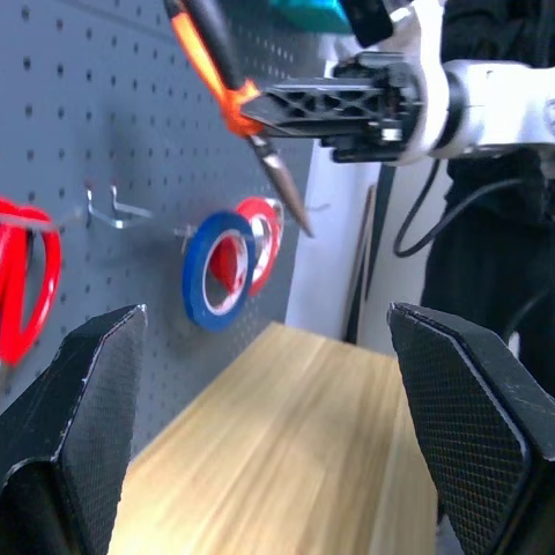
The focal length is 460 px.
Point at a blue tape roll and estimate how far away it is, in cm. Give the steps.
Position in the image: (220, 226)
Endpoints: (204, 328), (231, 212)
Size in pixels = sqrt((231 - 204)^2 + (328 - 212)^2) = 119 px
Real size: about 11.6 cm
Distance = focal length * real size / size in pixels = 460 * 11.6 / 119 = 44.8 cm
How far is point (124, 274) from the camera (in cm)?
35.8
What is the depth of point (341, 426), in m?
0.54
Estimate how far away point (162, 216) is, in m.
0.39
